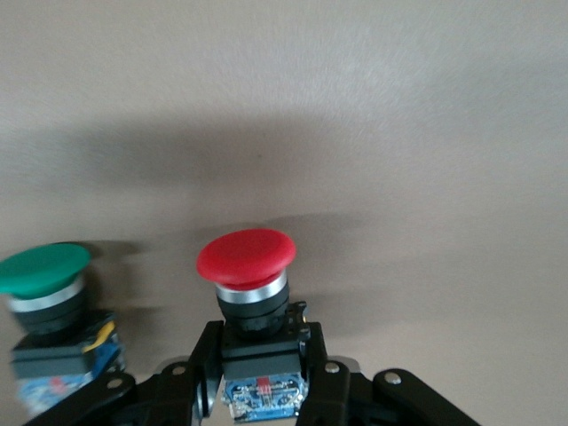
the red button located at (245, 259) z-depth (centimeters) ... 13
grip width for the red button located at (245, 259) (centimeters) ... 4
